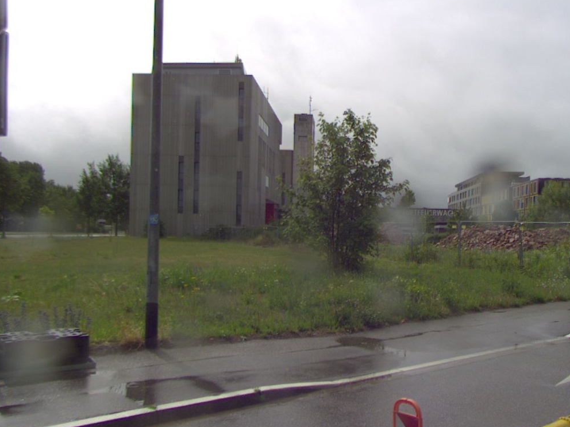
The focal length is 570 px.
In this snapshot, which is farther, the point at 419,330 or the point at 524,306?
the point at 524,306

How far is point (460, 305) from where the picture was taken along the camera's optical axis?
10.8 metres

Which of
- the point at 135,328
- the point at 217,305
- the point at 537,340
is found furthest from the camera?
the point at 217,305

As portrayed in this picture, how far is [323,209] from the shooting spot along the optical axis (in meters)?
18.0

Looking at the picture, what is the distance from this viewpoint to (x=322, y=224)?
1897 centimetres

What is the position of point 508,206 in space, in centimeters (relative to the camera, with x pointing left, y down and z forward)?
(-3127, -97, 7800)

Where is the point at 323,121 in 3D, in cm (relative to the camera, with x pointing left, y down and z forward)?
(-129, -289, 1886)

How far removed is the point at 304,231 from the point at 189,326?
11110mm

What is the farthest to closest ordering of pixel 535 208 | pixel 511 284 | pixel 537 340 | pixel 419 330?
pixel 535 208
pixel 511 284
pixel 419 330
pixel 537 340

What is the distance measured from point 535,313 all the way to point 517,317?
58 cm

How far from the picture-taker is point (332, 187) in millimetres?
18477

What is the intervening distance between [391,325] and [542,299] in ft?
17.6

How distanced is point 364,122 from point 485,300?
8.49 m

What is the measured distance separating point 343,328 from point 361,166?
32.2 feet

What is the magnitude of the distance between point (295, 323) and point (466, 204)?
74.5 m

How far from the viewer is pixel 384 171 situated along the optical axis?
1847 centimetres

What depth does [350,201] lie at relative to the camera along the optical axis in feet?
59.8

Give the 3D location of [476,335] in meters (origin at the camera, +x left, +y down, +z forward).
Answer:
(-2.95, 1.81, 8.53)

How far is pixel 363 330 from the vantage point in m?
8.91

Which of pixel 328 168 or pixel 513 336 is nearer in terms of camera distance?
pixel 513 336

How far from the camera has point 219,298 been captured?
11.6m

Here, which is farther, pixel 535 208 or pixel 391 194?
pixel 535 208

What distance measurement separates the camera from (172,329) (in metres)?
7.58
